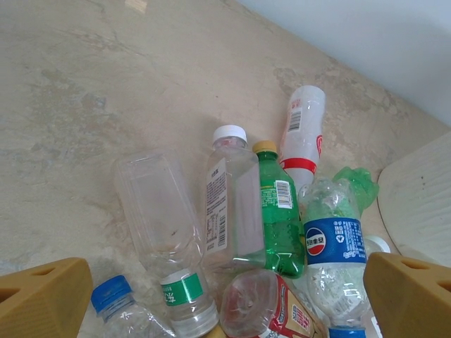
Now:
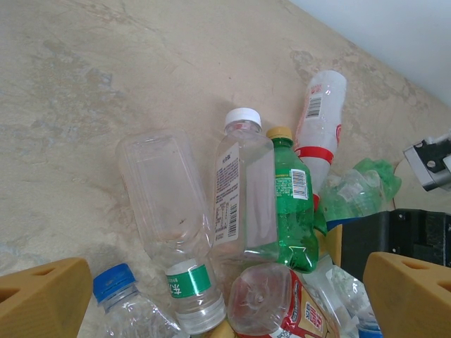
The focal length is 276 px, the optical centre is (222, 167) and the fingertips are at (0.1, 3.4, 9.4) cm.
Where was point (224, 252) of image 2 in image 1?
[215, 261]
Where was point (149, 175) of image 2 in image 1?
[142, 191]
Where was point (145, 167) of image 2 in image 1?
[138, 184]
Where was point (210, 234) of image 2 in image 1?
[201, 244]
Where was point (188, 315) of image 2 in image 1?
[182, 321]
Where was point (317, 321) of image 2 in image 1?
[304, 322]
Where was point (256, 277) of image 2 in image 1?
[245, 283]
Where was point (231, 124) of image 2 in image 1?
[219, 141]
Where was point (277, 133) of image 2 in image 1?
[263, 147]
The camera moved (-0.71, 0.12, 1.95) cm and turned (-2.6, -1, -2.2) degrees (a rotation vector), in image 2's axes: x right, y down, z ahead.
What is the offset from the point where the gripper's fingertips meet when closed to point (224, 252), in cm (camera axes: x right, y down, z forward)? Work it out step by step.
In image 1: (215, 261)
Lens distortion: small
With the camera's turn undone = (215, 261) rotated by (2.6, 1, 2.2) degrees = (217, 247)
Disparity in x = 217 - 224 = -7 px, too small to triangulate
Depth by eye ≈ 23.7 cm
Right of the camera = (x - centre x) * depth / focal length = (224 - 222) * 23.7 / 276 = 0.2 cm
Down from the camera = (y - centre y) * depth / focal length = (252 - 167) * 23.7 / 276 = 7.3 cm
From the fingertips = (right, down, depth) - fingertips = (0.2, 7.3, 23.7) - (0.1, 3.4, 9.4) = (0.1, 3.9, 14.3) cm
Between the fingers? no
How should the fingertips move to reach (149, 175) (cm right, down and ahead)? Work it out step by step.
In image 1: (142, 191)
Lens distortion: small
With the camera's turn undone = (142, 191) rotated by (2.6, 1, 2.2) degrees = (147, 175)
Disparity in x = 147 - 149 = -2 px, too small to triangulate
Depth by eye ≈ 21.1 cm
Right of the camera = (x - centre x) * depth / focal length = (149 - 222) * 21.1 / 276 = -5.6 cm
Down from the camera = (y - centre y) * depth / focal length = (175 - 167) * 21.1 / 276 = 0.6 cm
From the fingertips = (right, down, depth) - fingertips = (-5.6, 0.6, 21.1) - (0.1, 3.4, 9.4) = (-5.7, -2.8, 11.7) cm
Between the fingers? no
